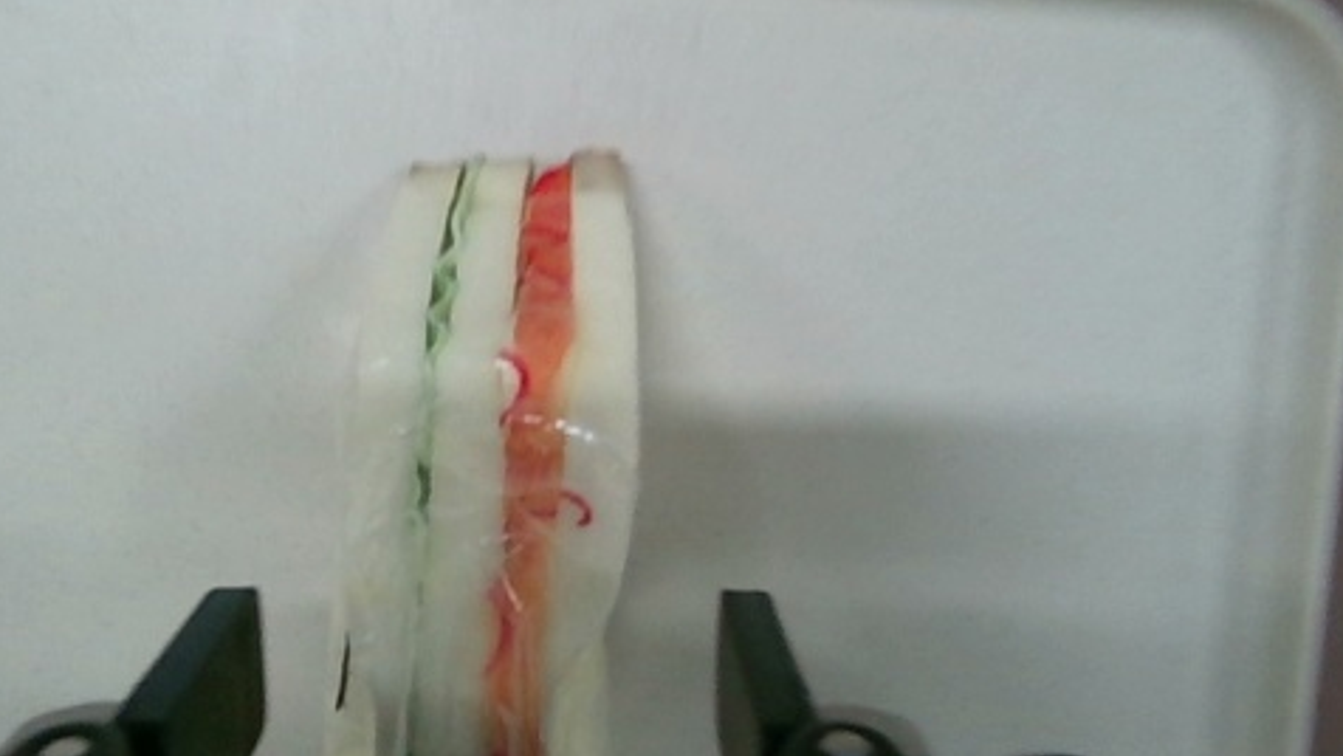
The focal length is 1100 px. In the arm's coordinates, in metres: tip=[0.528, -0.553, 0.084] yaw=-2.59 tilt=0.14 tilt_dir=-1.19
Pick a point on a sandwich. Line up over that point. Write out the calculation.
Sandwich: pixel (500, 523)
Where the gripper would land: (498, 614)
Offset right in the image ~ 0.000 m
Offset up in the image ~ 0.014 m
Image right, in the arm's axes = (cos(yaw), sin(yaw)) = (cos(-2.59), sin(-2.59)) = (-0.852, -0.524)
Image up, in the arm's axes = (-sin(yaw), cos(yaw)) = (0.524, -0.852)
Move = offset right * image right + offset up * image up = 0.000 * (-0.852, -0.524) + 0.014 * (0.524, -0.852) = (0.007, -0.012) m
New position = tip + move = (0.528, -0.553) + (0.007, -0.012) = (0.535, -0.565) m
Length of the move = sqrt(0.007**2 + (-0.012)**2) = 0.014 m
Lined up to begin with (within 0.02 m)? 0.014 < 0.02, so yes
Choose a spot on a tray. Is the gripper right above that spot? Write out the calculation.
Tray: pixel (9, 153)
Where the gripper would land: (498, 614)
Offset right in the image ~ -0.106 m
Offset up in the image ~ 0.078 m
Image right, in the arm's axes = (cos(yaw), sin(yaw)) = (cos(-2.59), sin(-2.59)) = (-0.852, -0.524)
Image up, in the arm's axes = (-sin(yaw), cos(yaw)) = (0.524, -0.852)
Move = offset right * image right + offset up * image up = -0.106 * (-0.852, -0.524) + 0.078 * (0.524, -0.852) = (0.131, -0.011) m
New position = tip + move = (0.528, -0.553) + (0.131, -0.011) = (0.659, -0.564) m
Length of the move = sqrt(0.131**2 + (-0.011)**2) = 0.131 m
Lined up (within 0.02 m)? 0.131 >= 0.02, so no
